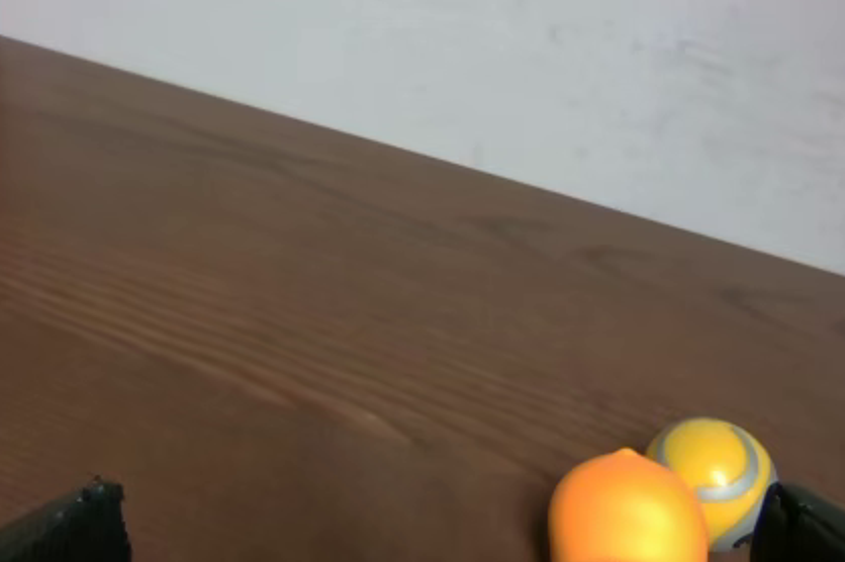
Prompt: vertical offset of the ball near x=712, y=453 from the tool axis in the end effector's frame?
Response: Down: 4.6 inches.

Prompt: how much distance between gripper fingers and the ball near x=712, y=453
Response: About 8.9 inches.

